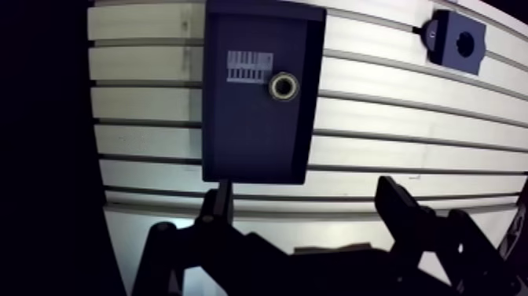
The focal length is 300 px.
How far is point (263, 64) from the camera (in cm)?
32.9
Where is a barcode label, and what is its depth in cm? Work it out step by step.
Pixel: (250, 64)
Edges: (227, 66), (272, 68)
Span in the image = √((272 - 227)² + (68 - 66)²) = 45 px
Real span ≈ 5.0 cm
Distance from the camera = focal length × real span / span in the image = 300 × 5.0 / 45 = 33.3 cm
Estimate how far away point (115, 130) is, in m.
0.359
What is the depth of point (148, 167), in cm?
38.3
